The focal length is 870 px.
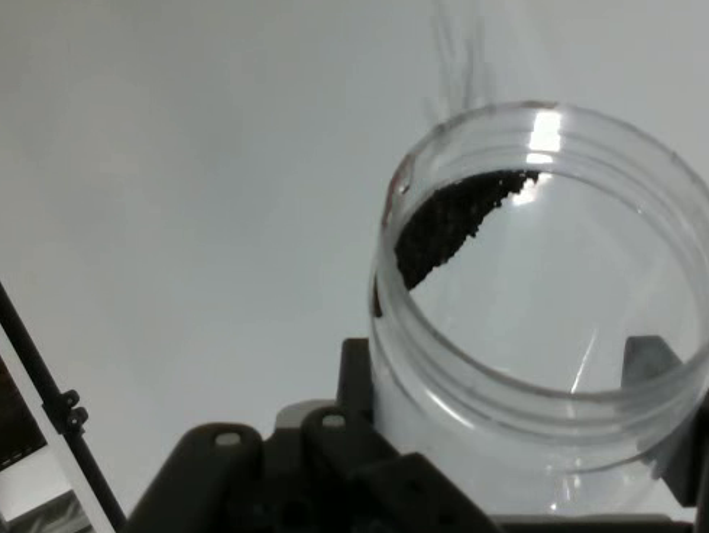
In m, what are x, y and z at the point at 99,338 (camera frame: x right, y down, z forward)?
(-0.320, 0.090, 1.107)

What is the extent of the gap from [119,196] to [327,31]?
1.050 ft

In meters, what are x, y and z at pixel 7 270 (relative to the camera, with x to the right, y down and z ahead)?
(-0.425, 0.005, 1.091)

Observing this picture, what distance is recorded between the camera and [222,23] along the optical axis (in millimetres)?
1029

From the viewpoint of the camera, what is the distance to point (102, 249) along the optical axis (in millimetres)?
1084

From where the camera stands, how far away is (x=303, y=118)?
1.048 m

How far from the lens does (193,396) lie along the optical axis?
1.119 metres

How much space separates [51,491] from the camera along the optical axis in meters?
2.490

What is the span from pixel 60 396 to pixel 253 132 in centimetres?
37.9

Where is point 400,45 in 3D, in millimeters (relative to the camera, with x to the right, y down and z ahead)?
(54, -260, 1029)

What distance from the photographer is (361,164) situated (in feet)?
3.466

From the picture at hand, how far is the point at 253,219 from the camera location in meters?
1.074

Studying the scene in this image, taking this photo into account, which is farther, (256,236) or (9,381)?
(9,381)

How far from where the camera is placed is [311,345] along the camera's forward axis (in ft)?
3.618

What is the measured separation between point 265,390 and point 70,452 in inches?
10.69

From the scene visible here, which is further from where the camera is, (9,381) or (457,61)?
(9,381)

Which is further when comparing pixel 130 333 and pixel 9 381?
pixel 9 381

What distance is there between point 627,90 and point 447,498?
3.242ft

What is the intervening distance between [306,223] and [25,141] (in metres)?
0.346

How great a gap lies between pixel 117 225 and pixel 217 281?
5.44 inches

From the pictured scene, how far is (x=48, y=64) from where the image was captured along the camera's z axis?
3.408 feet
